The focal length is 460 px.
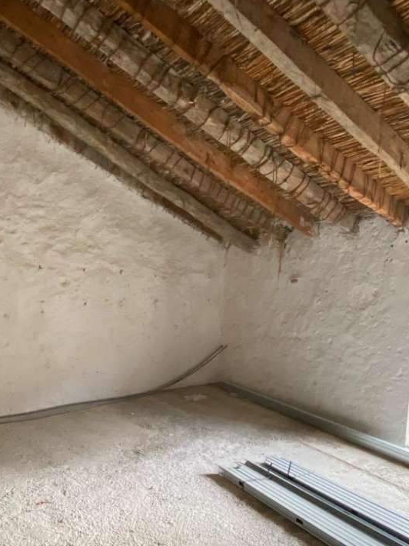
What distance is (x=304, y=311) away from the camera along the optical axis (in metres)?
4.22

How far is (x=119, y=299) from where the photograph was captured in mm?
4347

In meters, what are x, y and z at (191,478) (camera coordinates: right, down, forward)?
(-0.09, 1.30, 2.69)

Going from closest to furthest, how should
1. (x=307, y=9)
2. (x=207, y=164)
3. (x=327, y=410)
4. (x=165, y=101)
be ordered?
(x=307, y=9)
(x=165, y=101)
(x=207, y=164)
(x=327, y=410)

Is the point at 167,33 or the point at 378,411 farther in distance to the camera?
the point at 378,411

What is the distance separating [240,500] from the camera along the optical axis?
2477 mm

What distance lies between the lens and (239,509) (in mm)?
2370

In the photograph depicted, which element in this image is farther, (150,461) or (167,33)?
(150,461)

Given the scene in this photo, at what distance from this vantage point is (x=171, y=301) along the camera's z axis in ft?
15.4

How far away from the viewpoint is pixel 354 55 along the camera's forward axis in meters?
2.29

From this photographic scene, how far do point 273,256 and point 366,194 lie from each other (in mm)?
1505

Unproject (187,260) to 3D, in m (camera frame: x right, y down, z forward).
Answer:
(-0.19, -0.07, 4.80)

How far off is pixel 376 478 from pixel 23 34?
334cm

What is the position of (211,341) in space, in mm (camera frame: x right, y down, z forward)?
(51, 811, 5044)

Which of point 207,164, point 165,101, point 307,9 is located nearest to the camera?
point 307,9

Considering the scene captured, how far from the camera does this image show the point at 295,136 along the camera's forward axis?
2.80 metres

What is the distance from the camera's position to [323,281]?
4.10 m

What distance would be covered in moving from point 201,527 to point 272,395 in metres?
2.39

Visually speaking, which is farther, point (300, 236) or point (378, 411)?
point (300, 236)

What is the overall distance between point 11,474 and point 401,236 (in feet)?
10.3

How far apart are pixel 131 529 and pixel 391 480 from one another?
67.8 inches

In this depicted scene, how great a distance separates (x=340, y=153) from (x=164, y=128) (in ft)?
3.58

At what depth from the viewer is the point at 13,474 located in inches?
102
